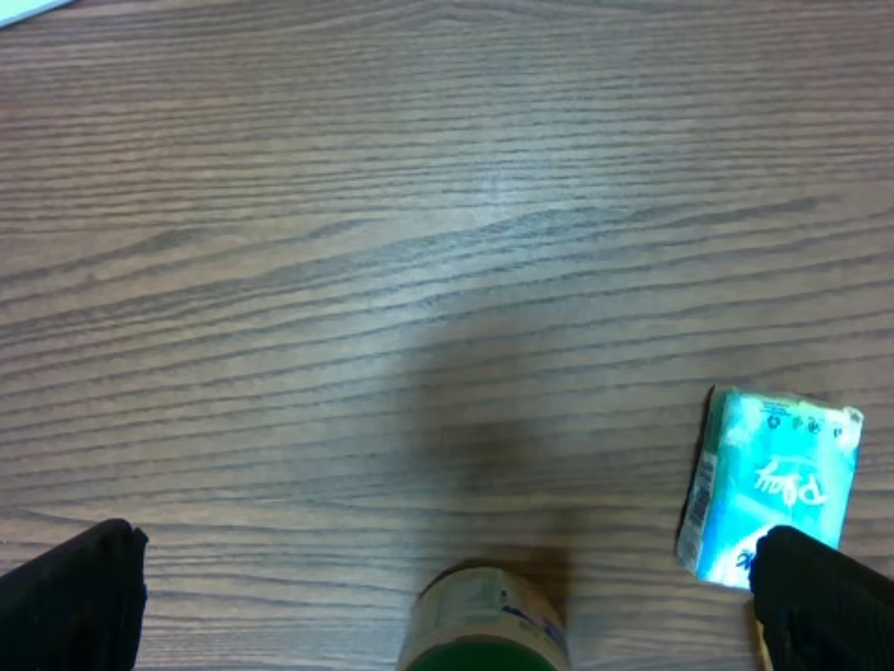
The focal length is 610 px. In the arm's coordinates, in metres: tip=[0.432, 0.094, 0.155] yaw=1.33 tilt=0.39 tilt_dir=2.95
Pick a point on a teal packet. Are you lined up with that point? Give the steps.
Teal packet: at (775, 468)
Going straight down, the gripper lands at: (474, 401)
Error right in the picture ≈ 0.112 m
Error up in the picture ≈ -0.019 m
Picture right, in the arm's axes = (cos(yaw), sin(yaw)) = (cos(1.33), sin(1.33)) = (0.238, 0.971)
Picture up, in the arm's axes = (-sin(yaw), cos(yaw)) = (-0.971, 0.238)
Move = error right × picture right + error up × picture up = 0.112 × (0.238, 0.971) + (-0.019) × (-0.971, 0.238) = (0.045, 0.104) m
Goal = tip + move = (0.432, 0.094) + (0.045, 0.104) = (0.477, 0.198) m
Distance to move = √(0.045² + 0.104²) = 0.113 m
Lined up (within 0.02 m)? 0.113 ≥ 0.02, so no
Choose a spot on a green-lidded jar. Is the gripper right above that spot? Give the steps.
Green-lidded jar: at (485, 625)
Going straight down, the gripper lands at: (474, 401)
Error right in the picture ≈ 0.004 m
Error up in the picture ≈ -0.066 m
Picture right, in the arm's axes = (cos(yaw), sin(yaw)) = (cos(1.33), sin(1.33)) = (0.238, 0.971)
Picture up, in the arm's axes = (-sin(yaw), cos(yaw)) = (-0.971, 0.238)
Move = error right × picture right + error up × picture up = 0.004 × (0.238, 0.971) + (-0.066) × (-0.971, 0.238) = (0.065, -0.012) m
Goal = tip + move = (0.432, 0.094) + (0.065, -0.012) = (0.497, 0.082) m
Distance to move = √(0.065² + (-0.012)²) = 0.066 m
Lined up (within 0.02 m)? 0.066 ≥ 0.02, so no
